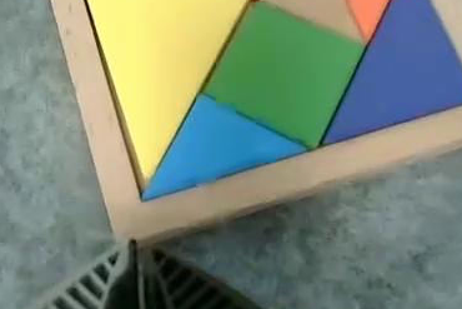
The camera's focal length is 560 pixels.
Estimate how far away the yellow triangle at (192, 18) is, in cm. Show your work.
Physical size ~ 4.5 cm
Edges: (103, 47), (246, 2)
Size in pixels = sqrt((246 - 103)**2 + (47 - 2)**2) = 150 px
Depth = focal length * physical size / size in pixels = 560 * 4.5 / 150 = 16.8 cm
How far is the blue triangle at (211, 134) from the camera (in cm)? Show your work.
Physical size ~ 2.5 cm
Edges: (199, 95), (224, 175)
Size in pixels = sqrt((224 - 199)**2 + (175 - 95)**2) = 84 px
Depth = focal length * physical size / size in pixels = 560 * 2.5 / 84 = 16.7 cm
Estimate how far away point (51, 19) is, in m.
0.178
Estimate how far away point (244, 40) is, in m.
0.169
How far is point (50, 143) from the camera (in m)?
0.166
